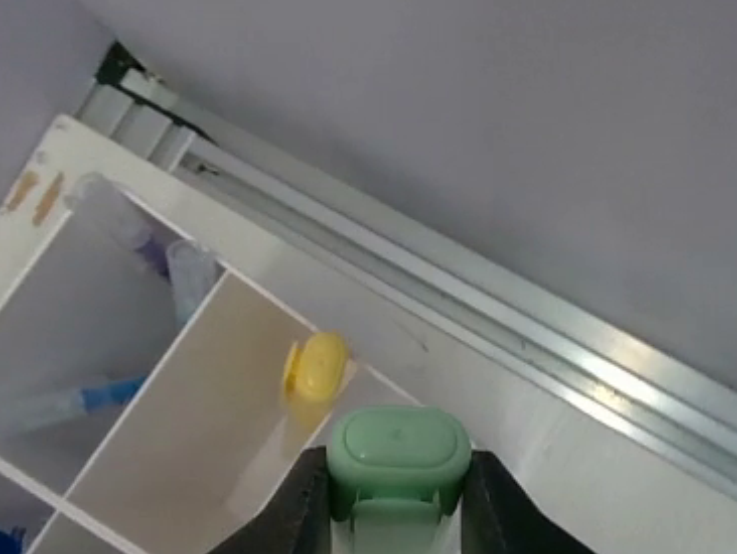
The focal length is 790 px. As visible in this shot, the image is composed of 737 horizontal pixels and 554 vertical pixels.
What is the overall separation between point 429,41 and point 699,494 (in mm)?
210

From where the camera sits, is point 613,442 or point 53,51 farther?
point 53,51

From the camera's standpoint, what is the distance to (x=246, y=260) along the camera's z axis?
0.397 metres

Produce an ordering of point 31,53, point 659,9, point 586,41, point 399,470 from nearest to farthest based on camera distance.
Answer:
point 399,470, point 659,9, point 586,41, point 31,53

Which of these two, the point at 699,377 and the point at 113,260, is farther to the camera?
the point at 699,377

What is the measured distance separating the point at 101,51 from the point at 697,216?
1.182 feet

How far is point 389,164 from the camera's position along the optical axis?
34.7 cm

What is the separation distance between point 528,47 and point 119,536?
0.195m

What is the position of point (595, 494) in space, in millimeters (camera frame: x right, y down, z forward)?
(94, 90, 318)

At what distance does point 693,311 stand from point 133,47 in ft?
1.083

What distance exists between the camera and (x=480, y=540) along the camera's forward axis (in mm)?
101

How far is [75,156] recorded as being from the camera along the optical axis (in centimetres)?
44.2

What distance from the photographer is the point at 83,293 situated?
10.99 inches

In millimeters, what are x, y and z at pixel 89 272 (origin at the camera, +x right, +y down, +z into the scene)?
(-95, -1, 277)

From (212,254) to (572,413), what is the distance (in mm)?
167

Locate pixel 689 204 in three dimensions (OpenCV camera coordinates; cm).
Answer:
(8.5, -1.9, 20.8)

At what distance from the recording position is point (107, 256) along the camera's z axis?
0.913 feet

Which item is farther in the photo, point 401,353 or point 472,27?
point 401,353

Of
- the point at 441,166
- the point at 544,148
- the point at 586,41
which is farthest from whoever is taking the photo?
the point at 441,166

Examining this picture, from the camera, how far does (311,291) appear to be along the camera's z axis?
38.2 cm

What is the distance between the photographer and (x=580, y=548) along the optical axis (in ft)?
0.308

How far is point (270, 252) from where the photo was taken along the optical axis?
394mm

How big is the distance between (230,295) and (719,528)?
0.211 m
